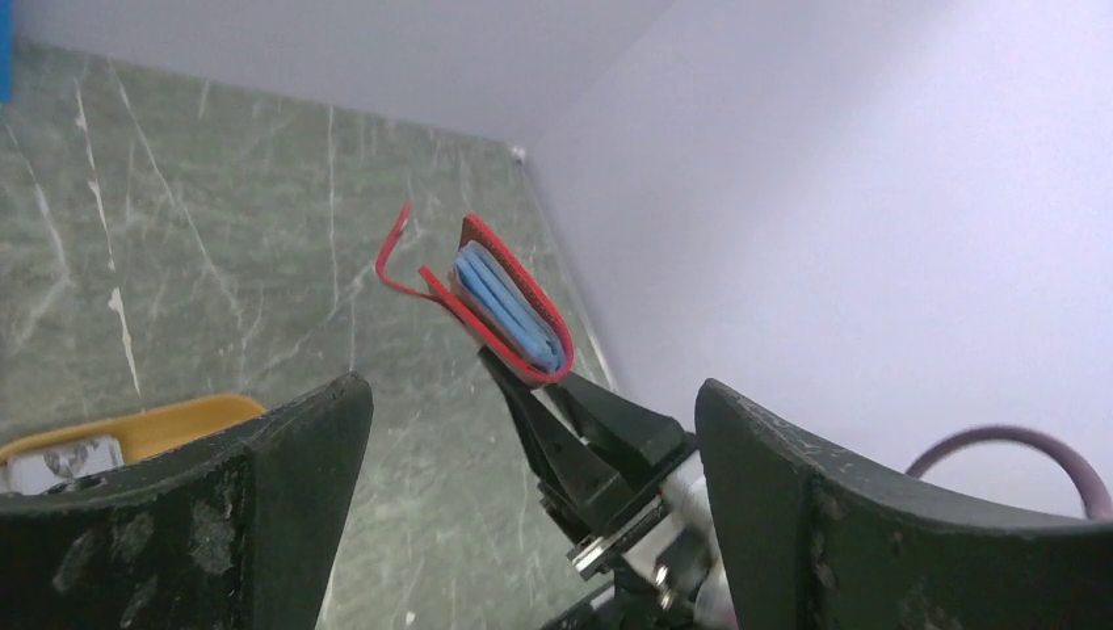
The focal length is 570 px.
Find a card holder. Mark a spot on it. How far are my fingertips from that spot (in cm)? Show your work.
Where the fingertips would meet: at (531, 385), depth ≈ 14.9 cm
Card holder: at (492, 295), depth ≈ 23.1 cm
Forward = object depth - fingertip depth = 23.1 - 14.9 = 8.2 cm
Right of the fingertips ≈ -1.9 cm
Down from the fingertips ≈ -2.7 cm
Distance = sqrt(forward^2 + right^2 + down^2) = sqrt(8.2^2 + (-1.9)^2 + (-2.7)^2) = 8.8 cm
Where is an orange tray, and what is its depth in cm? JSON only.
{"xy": [152, 432], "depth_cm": 45.6}
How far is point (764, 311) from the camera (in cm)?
77.6
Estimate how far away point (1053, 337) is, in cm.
57.7
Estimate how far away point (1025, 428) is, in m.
0.597
